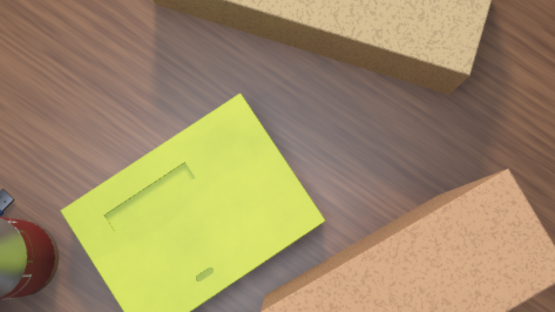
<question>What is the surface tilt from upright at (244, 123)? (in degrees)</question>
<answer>90°</answer>
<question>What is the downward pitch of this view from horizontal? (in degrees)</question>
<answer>85°</answer>
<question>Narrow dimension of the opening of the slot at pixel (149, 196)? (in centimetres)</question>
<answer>1.4 centimeters</answer>
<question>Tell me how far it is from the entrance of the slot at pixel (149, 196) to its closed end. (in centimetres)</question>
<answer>0.5 centimeters</answer>
